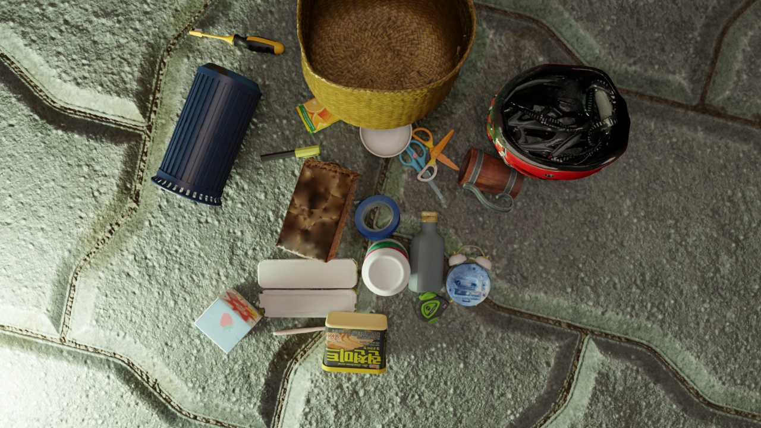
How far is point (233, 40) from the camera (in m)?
1.079
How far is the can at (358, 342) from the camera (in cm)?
111.2
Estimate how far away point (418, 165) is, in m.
1.107
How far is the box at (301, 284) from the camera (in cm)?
114.2
